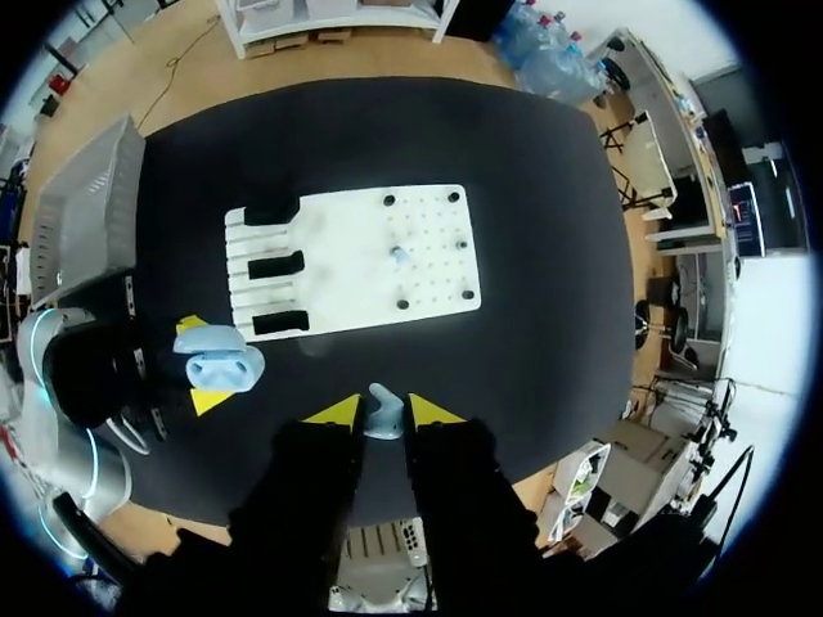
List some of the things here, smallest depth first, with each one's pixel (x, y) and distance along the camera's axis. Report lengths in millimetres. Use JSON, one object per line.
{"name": "white pegboard tray", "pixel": [374, 256], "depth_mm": 302}
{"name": "white storage bin", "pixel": [579, 472], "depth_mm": 1015}

